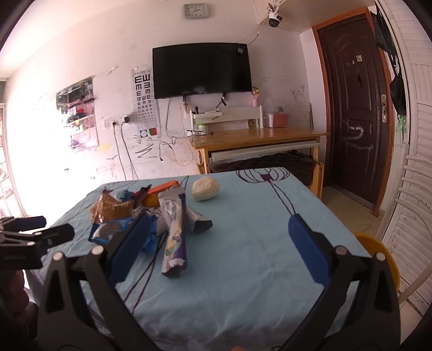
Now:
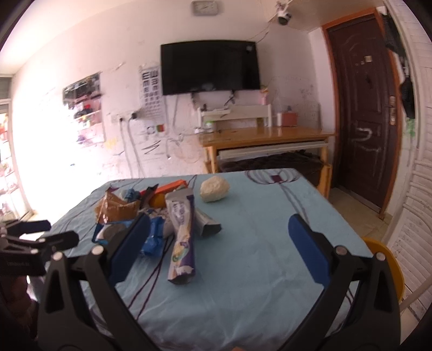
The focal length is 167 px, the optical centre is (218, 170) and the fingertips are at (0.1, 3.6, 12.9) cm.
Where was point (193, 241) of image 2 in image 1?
[185, 236]
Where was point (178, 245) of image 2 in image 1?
[171, 240]
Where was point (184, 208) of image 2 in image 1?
[176, 206]
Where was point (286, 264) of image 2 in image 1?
[275, 257]
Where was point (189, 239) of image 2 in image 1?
[181, 234]
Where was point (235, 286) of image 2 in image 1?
[225, 278]
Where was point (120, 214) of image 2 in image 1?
[115, 214]
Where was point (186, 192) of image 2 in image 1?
[178, 190]
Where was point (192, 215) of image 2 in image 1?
[183, 212]
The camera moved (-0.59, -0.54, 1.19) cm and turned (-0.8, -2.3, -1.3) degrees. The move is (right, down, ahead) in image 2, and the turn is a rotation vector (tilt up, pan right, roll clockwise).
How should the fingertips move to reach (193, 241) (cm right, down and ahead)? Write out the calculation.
In image 1: (185, 236)
Lens distortion: small
Without the rotation = (185, 236) rotated by (0.8, 2.3, 1.3) degrees = (191, 232)
Disparity in y = 232 − 241 = -9 px, too small to triangulate
Depth ≈ 16.7 cm
Right of the camera ≈ -2.7 cm
Down from the camera ≈ 7.7 cm
From the fingertips = (right, down, depth) − fingertips = (-2.7, 7.7, 16.7) − (0.1, 3.6, 12.9) = (-2.8, 4.1, 3.8) cm
Between the fingers? no
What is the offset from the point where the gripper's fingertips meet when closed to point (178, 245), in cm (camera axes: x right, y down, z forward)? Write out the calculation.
In image 1: (171, 240)
Lens distortion: small
Without the rotation = (171, 240) rotated by (0.8, 2.3, 1.3) degrees = (177, 236)
Disparity in y = 236 − 245 = -9 px, too small to triangulate
Depth ≈ 16.0 cm
Right of the camera ≈ -4.3 cm
Down from the camera ≈ 8.0 cm
From the fingertips = (right, down, depth) − fingertips = (-4.3, 8.0, 16.0) − (0.1, 3.6, 12.9) = (-4.4, 4.4, 3.1) cm
Between the fingers? no
